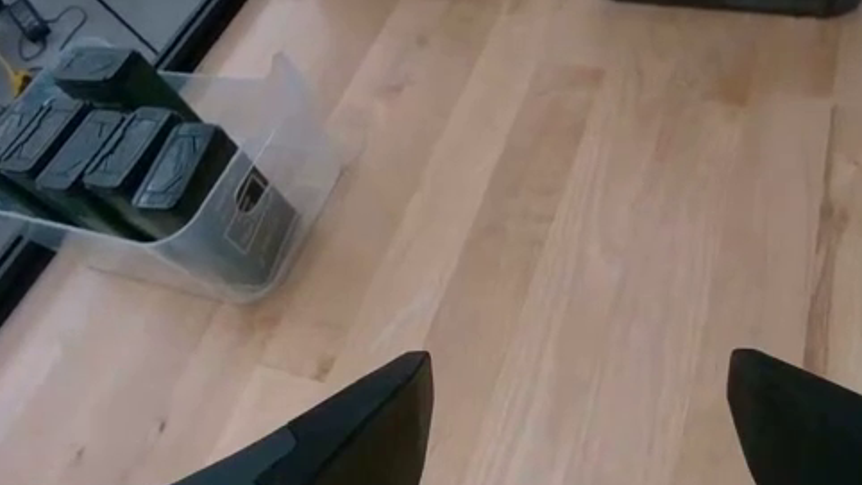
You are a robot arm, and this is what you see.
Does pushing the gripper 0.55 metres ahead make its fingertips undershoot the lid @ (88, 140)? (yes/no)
no
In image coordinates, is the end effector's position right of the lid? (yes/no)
yes
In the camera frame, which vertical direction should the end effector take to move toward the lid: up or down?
up
